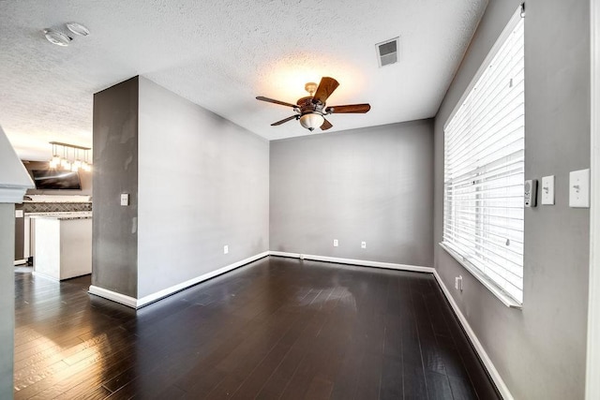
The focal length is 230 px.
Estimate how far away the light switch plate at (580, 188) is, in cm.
78.3
